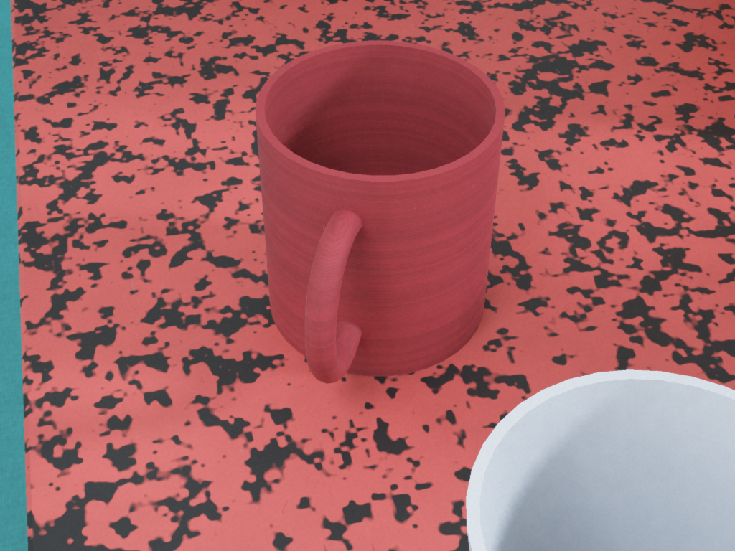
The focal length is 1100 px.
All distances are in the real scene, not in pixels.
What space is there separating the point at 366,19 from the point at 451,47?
5.3 cm

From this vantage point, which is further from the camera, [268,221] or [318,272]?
[268,221]

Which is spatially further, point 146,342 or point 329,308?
point 146,342

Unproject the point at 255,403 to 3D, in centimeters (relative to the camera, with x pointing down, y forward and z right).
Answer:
(4.5, 38.8, -4.0)

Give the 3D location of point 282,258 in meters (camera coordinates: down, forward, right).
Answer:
(-0.006, 0.382, -0.030)

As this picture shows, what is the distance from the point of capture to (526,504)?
0.916 ft

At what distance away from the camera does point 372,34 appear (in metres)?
0.576

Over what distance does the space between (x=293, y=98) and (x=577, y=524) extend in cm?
18.4

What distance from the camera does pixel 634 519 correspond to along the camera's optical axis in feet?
0.970

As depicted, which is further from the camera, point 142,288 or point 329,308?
point 142,288

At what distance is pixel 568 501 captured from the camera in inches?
11.39

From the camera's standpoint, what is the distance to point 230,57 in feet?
1.830

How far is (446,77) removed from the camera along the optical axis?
39.6 centimetres

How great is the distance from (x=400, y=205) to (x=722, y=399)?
121mm

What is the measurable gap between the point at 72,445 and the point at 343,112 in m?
0.156

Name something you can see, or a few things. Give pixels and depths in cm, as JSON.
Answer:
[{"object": "mug", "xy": [385, 219], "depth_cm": 34.8}]

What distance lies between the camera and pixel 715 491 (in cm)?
28.0

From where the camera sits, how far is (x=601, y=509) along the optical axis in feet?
0.965
